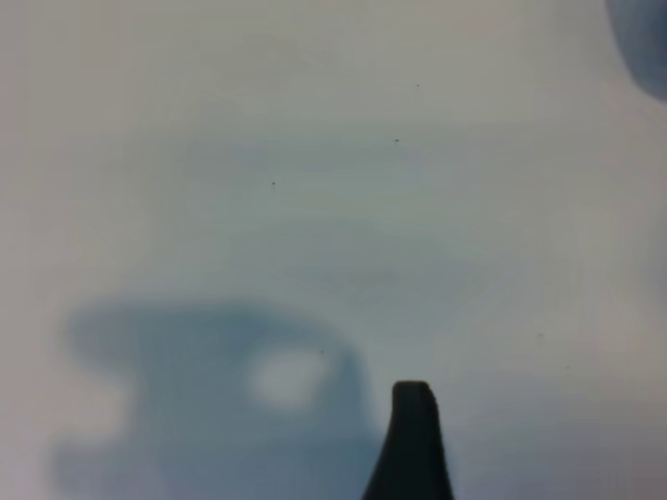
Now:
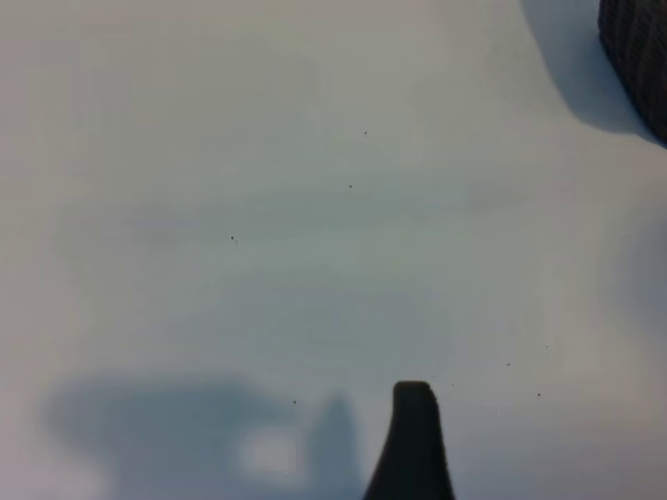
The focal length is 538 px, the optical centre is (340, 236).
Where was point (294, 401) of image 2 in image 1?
[309, 353]
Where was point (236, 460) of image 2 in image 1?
[249, 403]
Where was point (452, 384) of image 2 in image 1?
[467, 353]
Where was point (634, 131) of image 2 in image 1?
out of view
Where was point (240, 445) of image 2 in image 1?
[254, 389]
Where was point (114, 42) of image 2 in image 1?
out of view
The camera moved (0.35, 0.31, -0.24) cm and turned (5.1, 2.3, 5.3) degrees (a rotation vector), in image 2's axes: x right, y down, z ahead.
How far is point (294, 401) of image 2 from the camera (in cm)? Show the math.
Same point in image 1: (309, 353)
Lens distortion: small
With the camera's turn undone = (309, 353) rotated by (-5.1, -2.3, -5.3) degrees = (300, 408)
Disparity in y = 408 - 401 = 7 px, too small to triangulate
Estimated depth ≈ 27.8 cm
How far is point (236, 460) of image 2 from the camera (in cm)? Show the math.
Same point in image 1: (249, 403)
Lens distortion: small
With the camera's turn undone = (249, 403) rotated by (-5.1, -2.3, -5.3) degrees = (242, 468)
Disparity in y = 468 - 460 = 8 px, too small to triangulate
Estimated depth ≈ 26.4 cm
